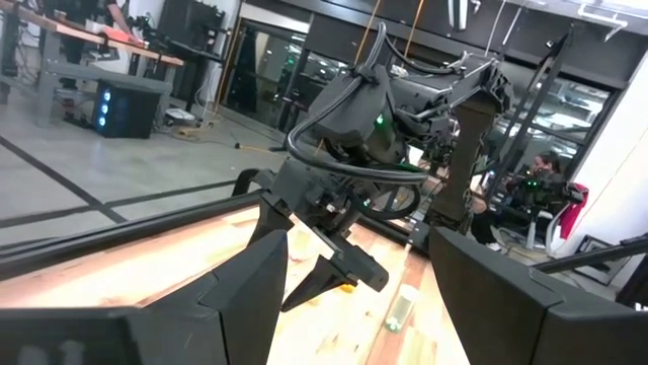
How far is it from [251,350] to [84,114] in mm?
3343

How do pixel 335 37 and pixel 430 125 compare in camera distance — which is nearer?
pixel 430 125

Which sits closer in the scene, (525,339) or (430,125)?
(525,339)

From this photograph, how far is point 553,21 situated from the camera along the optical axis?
3483mm

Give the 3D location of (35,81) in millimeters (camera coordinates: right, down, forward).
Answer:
(-2373, -848, 2645)

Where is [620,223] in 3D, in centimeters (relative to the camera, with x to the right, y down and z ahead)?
(303.8, 39.1, 336.7)

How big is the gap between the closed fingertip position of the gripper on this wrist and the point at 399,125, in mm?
231

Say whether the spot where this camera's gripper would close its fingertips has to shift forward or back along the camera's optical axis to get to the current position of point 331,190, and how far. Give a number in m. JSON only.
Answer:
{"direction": "forward", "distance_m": 0.185}

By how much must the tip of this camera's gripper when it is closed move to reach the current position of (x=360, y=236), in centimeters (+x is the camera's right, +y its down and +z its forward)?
(6.3, 9.1, 60.0)

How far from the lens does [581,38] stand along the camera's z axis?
3463 mm

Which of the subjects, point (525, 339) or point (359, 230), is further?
point (359, 230)

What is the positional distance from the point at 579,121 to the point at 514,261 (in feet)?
14.260

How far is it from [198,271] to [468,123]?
0.494 m

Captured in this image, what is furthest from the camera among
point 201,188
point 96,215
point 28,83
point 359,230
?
point 28,83

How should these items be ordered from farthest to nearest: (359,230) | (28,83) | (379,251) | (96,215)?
(28,83) → (96,215) → (359,230) → (379,251)

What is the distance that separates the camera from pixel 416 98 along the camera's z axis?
13.21 inches

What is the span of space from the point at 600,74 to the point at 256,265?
15.147 feet

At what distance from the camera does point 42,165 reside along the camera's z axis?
6.261 ft

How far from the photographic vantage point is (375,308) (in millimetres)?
477

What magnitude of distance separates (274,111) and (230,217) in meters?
3.929

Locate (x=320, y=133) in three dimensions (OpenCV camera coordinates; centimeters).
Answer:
(-0.6, -4.5, 28.0)

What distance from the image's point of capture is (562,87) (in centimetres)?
347.9

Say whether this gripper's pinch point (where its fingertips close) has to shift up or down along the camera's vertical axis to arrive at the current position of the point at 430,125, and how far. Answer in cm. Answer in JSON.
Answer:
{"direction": "up", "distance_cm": 7.9}

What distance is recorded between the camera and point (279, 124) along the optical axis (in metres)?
4.340

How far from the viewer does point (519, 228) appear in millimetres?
2561

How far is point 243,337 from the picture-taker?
0.225ft

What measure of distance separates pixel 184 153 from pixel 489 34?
349.4 cm
